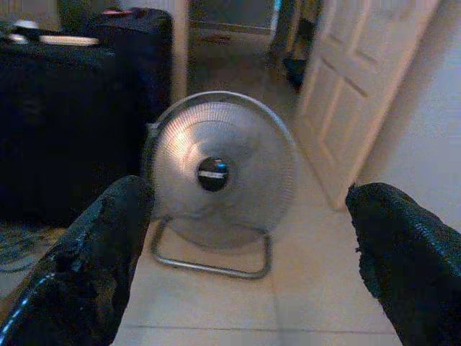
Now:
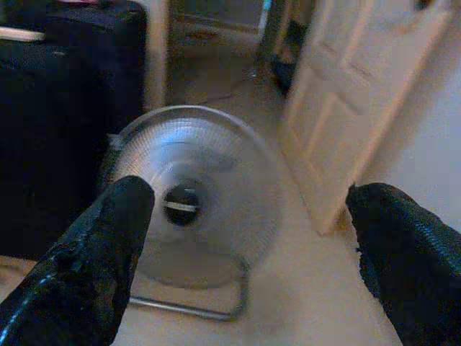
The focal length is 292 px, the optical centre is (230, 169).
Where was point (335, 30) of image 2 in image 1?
[341, 23]
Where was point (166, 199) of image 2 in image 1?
[199, 169]
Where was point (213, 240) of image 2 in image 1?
[240, 204]
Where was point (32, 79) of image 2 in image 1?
[94, 73]
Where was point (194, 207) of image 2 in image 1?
[224, 175]
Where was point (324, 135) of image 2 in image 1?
[335, 120]
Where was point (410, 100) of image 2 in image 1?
[410, 80]
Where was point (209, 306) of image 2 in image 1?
[238, 268]
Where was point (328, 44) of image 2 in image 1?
[335, 36]
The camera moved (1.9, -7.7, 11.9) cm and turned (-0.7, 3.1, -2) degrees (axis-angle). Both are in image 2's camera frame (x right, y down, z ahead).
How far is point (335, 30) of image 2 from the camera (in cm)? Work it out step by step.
Same point in image 1: (341, 23)
Lens distortion: small
Corrected for the turn = (341, 23) rotated by (0.7, -3.1, 2) degrees = (329, 25)
Disparity in x = 329 - 335 = -6 px, too small to triangulate
Depth by eye ≈ 106.6 cm
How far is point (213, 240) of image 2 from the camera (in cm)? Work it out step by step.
Same point in image 1: (240, 204)
Lens distortion: small
Corrected for the turn = (240, 204) rotated by (0.7, -3.1, 2) degrees = (223, 200)
Disparity in y = 200 - 240 = -40 px
Pixels from centre = 200 - 169 = 31 px
Depth = (focal length × move down - pixels from centre × move ahead) / disparity = (292 × (-7.7) - 31 × 11.9) / (-40) = (-2248.4 - 368.9) / (-40) = -2617.3 / (-40) = 65.4 cm
